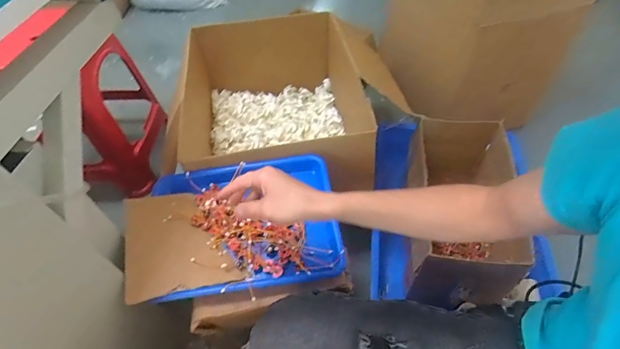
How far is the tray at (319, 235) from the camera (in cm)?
65.5
